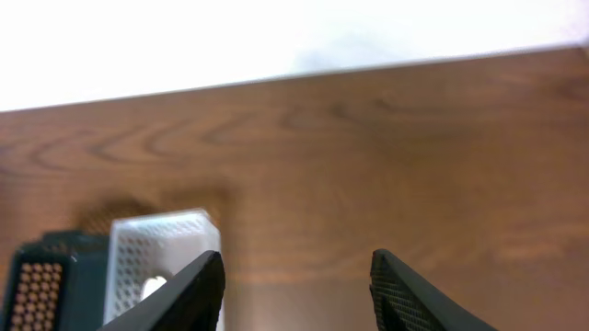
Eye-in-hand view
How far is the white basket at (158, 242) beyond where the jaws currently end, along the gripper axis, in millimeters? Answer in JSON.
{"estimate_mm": 293}
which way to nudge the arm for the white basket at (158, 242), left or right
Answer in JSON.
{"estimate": "left"}
